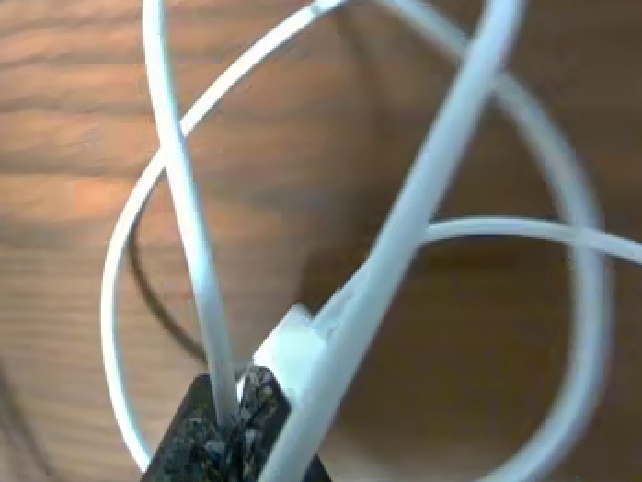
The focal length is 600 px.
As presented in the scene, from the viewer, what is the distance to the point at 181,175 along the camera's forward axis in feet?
0.421

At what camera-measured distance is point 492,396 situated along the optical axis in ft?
0.380

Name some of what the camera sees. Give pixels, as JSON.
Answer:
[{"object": "white cable", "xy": [181, 164]}]

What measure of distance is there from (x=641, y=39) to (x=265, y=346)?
8.8 centimetres

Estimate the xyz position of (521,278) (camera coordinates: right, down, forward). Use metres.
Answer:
(0.035, 0.007, 0.115)

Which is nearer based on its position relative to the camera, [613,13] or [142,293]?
[613,13]

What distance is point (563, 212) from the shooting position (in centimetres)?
11.4

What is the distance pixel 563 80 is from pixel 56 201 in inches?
4.54

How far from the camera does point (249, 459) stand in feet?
0.238

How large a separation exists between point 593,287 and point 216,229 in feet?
0.238

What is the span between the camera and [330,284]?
0.124 meters

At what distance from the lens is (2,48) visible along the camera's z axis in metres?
0.150

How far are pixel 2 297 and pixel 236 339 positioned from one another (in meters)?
0.068

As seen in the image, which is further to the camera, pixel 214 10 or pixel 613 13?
pixel 214 10

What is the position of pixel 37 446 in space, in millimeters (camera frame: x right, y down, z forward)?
(-71, 52, 142)

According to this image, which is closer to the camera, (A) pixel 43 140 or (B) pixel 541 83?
(B) pixel 541 83

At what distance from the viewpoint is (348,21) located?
0.410 ft

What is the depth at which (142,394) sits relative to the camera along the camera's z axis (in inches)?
5.29
